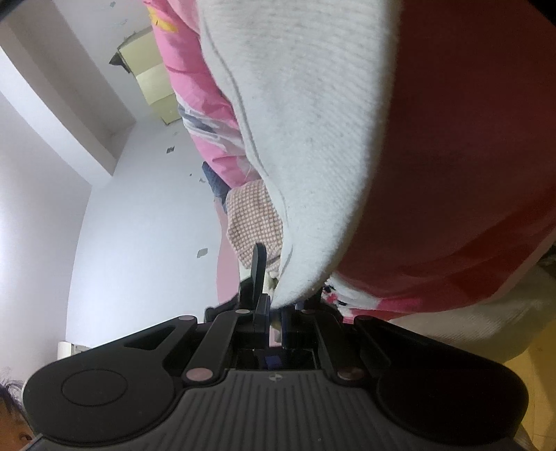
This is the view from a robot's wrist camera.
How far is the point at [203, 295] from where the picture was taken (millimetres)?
Approx. 1499 mm
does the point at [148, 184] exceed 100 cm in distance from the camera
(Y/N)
Y
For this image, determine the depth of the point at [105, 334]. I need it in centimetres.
Approx. 153.8 cm
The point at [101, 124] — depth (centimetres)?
Approx. 249.6 cm
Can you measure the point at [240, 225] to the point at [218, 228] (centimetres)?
Approx. 101.4 cm
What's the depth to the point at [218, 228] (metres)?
Approx. 1.673 m
